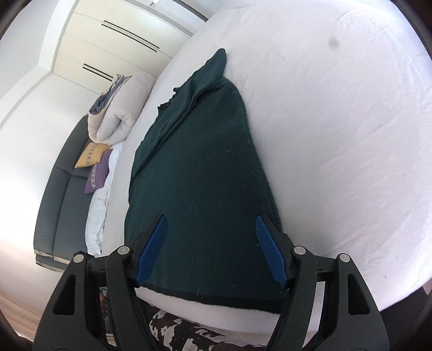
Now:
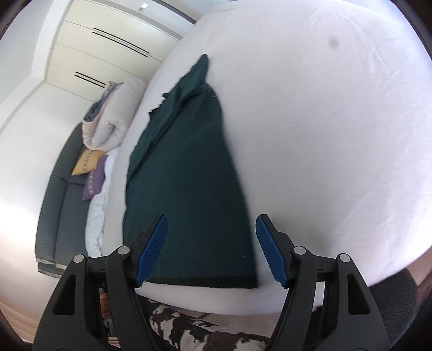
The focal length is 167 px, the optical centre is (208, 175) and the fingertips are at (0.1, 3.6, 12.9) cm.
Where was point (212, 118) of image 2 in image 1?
[234, 115]
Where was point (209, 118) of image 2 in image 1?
[230, 115]
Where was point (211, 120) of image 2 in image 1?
[233, 117]
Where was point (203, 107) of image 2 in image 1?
[223, 103]
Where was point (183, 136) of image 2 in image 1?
[197, 133]
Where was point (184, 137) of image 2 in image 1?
[199, 134]
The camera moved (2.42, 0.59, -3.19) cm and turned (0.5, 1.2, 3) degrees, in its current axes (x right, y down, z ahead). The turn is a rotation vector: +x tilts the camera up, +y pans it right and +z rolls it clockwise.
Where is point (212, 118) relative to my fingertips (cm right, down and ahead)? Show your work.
In image 1: (234, 115)
Lens distortion: too large to triangulate
Depth ≈ 28.0 cm
Right of the camera ≈ 0.6 cm
Down from the camera ≈ -9.9 cm
Offset = (right, down, depth) - fingertips = (0.6, -9.9, 28.0) - (0.1, 3.6, 12.9) = (0.5, -13.5, 15.1) cm
Would closing now pinch that exact spot? no
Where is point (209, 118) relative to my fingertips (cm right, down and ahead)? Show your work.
In image 1: (230, 115)
Lens distortion: too large to triangulate
Depth ≈ 29.2 cm
Right of the camera ≈ 0.1 cm
Down from the camera ≈ -10.4 cm
Offset = (right, down, depth) - fingertips = (0.1, -10.4, 29.2) - (0.1, 3.6, 12.9) = (0.0, -14.0, 16.3) cm
Would closing now pinch that exact spot? no
